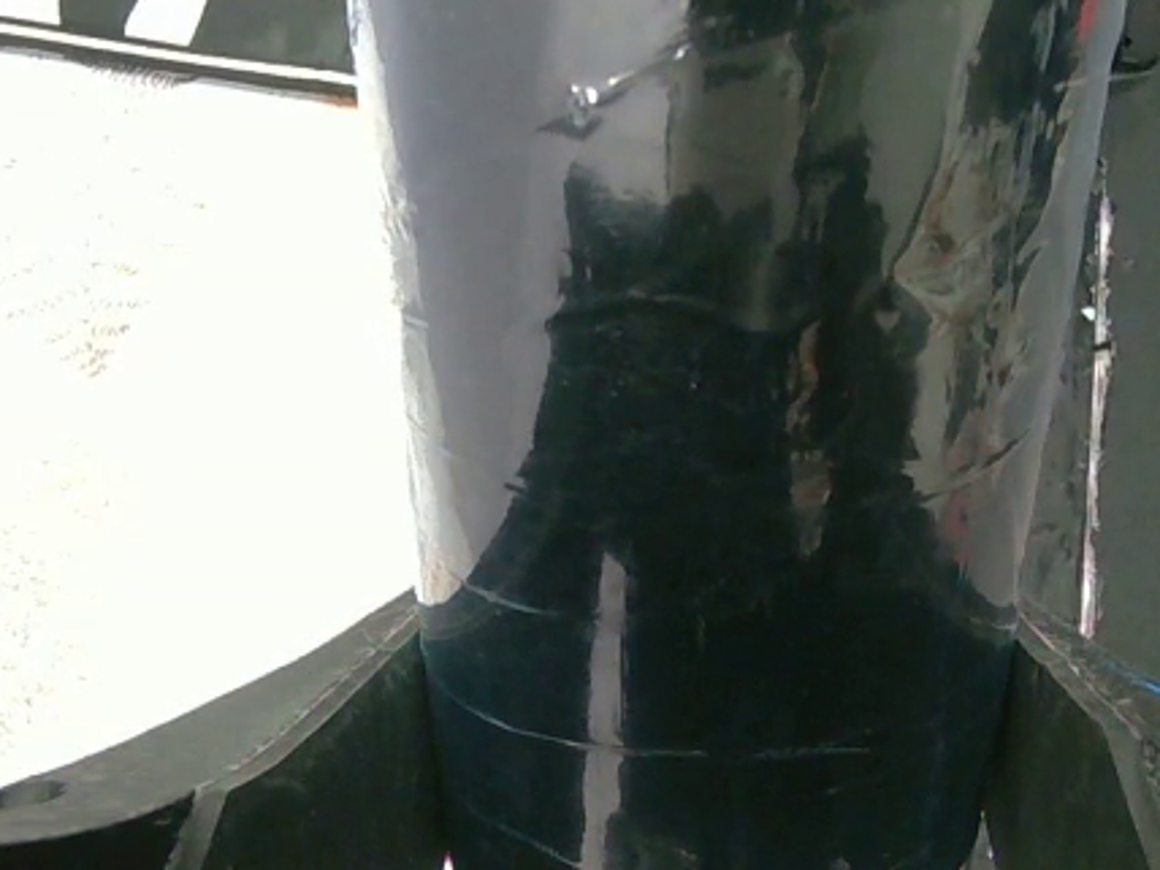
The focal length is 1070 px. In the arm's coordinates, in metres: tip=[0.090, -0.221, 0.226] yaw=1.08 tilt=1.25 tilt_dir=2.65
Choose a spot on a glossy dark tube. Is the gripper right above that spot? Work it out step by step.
Glossy dark tube: at (733, 88)
Going straight down, the gripper lands at: (722, 599)
Gap right in the picture ≈ 0.002 m
Gap up in the picture ≈ 0.010 m
Picture right, in the arm's axes = (cos(yaw), sin(yaw)) = (cos(1.08), sin(1.08)) = (0.471, 0.882)
Picture up, in the arm's axes = (-sin(yaw), cos(yaw)) = (-0.882, 0.471)
Move = gap right * picture right + gap up * picture up = 0.002 * (0.471, 0.882) + 0.010 * (-0.882, 0.471) = (-0.008, 0.006) m
Goal = tip + move = (0.090, -0.221) + (-0.008, 0.006) = (0.082, -0.215) m
Length of the move = sqrt((-0.008)^2 + 0.006^2) = 0.010 m
Lined up (within 0.02 m)? 0.010 < 0.02, so yes
